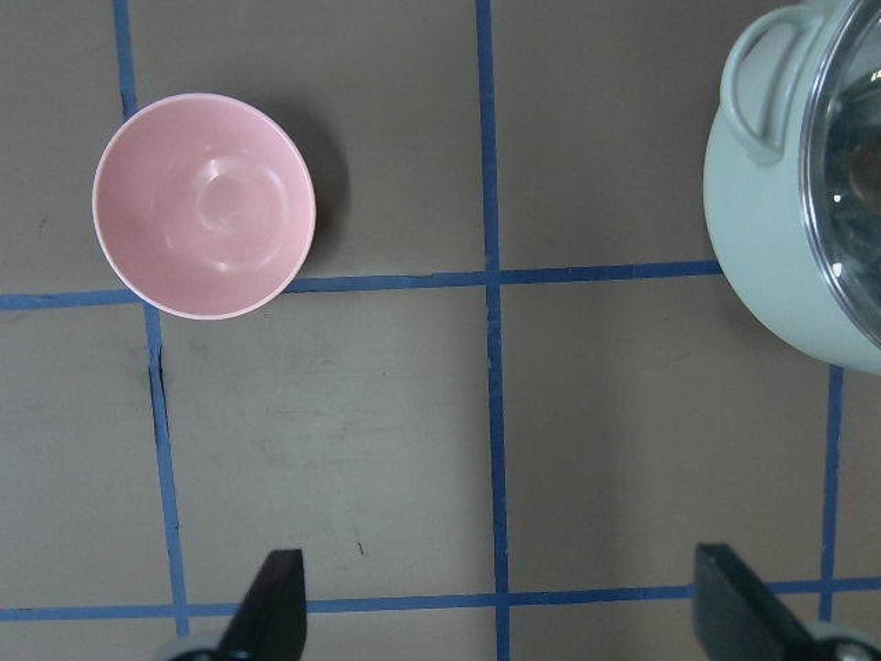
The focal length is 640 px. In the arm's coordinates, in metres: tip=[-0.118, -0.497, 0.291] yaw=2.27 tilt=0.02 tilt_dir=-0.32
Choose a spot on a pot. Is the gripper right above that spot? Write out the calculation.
Pot: pixel (793, 148)
Spot straight below the gripper: (469, 366)
Error right in the picture ≈ 0.153 m
Error up in the picture ≈ 0.126 m
Picture right, in the arm's axes = (cos(yaw), sin(yaw)) = (cos(2.27), sin(2.27)) = (-0.644, 0.765)
Picture up, in the arm's axes = (-sin(yaw), cos(yaw)) = (-0.765, -0.644)
Move = error right * picture right + error up * picture up = 0.153 * (-0.644, 0.765) + 0.126 * (-0.765, -0.644) = (-0.195, 0.036) m
Target = tip + move = (-0.118, -0.497) + (-0.195, 0.036) = (-0.313, -0.461) m
Distance to move = sqrt((-0.195)^2 + 0.036^2) = 0.198 m
Lined up (within 0.02 m)? 0.198 >= 0.02, so no
